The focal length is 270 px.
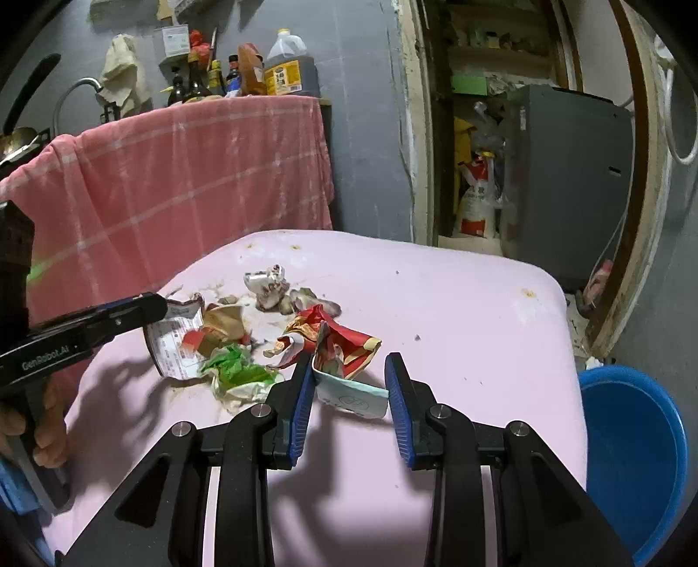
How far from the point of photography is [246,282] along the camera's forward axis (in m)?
0.23

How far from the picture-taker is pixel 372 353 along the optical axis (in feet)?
0.40

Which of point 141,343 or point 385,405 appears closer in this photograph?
point 385,405

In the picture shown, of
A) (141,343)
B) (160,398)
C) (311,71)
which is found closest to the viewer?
(160,398)

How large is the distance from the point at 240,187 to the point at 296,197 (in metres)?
0.16

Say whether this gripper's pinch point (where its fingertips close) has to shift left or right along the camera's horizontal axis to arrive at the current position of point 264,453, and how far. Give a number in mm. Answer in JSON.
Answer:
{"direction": "left", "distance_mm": 24}

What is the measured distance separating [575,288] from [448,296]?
113.0 cm

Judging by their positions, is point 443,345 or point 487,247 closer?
point 443,345

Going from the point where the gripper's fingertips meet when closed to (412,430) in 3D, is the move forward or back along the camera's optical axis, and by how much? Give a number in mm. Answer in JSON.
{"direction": "back", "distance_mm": 57}

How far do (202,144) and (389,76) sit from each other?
0.48m

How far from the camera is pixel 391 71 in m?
0.49

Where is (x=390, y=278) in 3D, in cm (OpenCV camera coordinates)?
(4.4, -1.1, 26.3)

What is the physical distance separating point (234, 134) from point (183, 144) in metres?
0.10

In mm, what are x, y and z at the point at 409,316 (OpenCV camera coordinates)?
(51, 21, 210)

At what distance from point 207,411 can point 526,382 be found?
0.20 m

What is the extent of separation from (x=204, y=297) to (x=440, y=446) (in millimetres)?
267

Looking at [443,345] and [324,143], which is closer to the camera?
[443,345]

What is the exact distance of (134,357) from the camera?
0.19m

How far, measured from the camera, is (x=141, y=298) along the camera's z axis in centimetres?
13.9

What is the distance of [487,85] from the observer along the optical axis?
1.11 metres

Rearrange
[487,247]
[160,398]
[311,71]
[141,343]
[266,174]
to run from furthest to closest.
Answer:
[487,247]
[311,71]
[266,174]
[141,343]
[160,398]

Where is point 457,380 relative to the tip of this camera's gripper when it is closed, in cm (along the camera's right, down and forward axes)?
(6.8, 1.9, 2.1)

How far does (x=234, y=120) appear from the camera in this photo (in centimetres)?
36.0

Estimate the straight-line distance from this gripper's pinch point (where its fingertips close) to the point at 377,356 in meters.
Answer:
0.05

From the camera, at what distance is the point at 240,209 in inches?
17.33

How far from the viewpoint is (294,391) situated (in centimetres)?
9.0

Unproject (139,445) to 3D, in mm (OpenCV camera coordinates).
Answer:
(-139, 105, 117)
